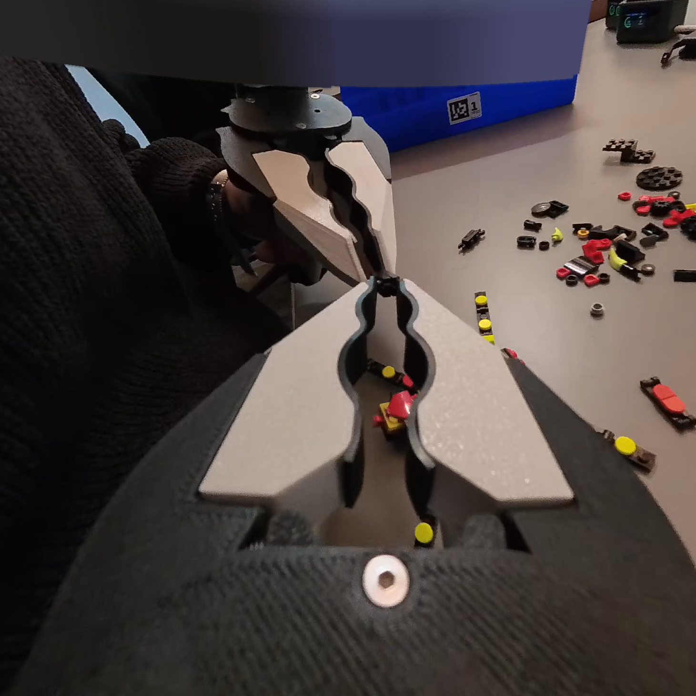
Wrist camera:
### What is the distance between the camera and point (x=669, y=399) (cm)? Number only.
17

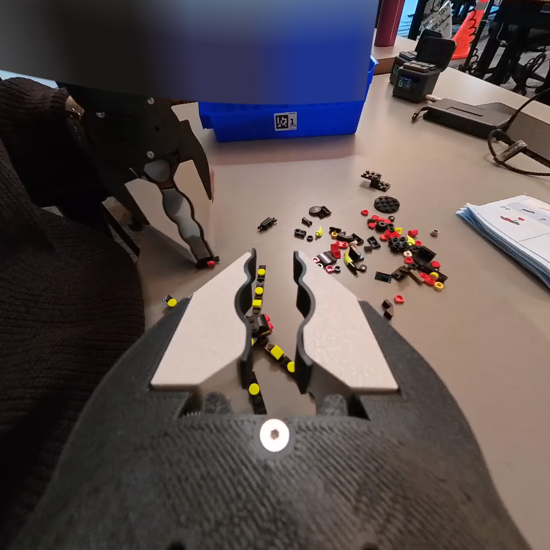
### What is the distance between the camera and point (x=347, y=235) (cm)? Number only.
29

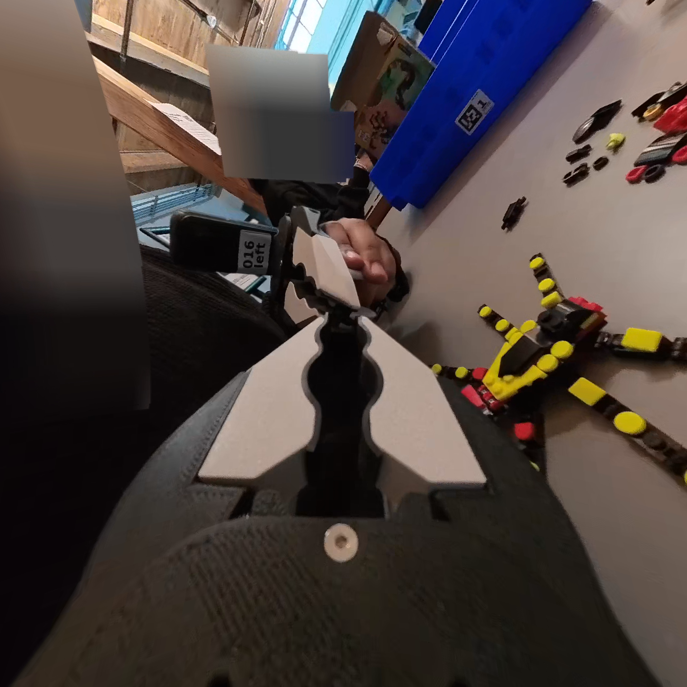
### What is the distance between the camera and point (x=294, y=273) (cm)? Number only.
24

